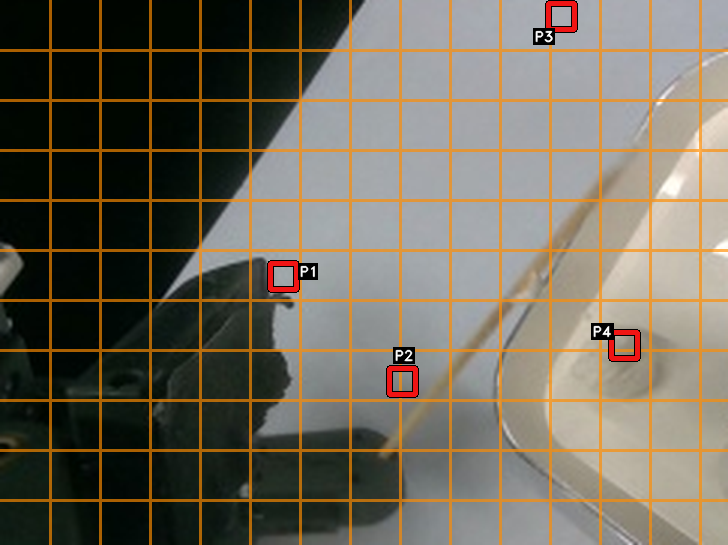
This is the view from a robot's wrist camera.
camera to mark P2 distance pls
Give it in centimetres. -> 26.9 cm
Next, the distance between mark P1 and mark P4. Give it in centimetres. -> 22.7 cm
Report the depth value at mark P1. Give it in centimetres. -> 38.2 cm
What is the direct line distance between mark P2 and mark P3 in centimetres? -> 19.1 cm
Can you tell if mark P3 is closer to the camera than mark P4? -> No
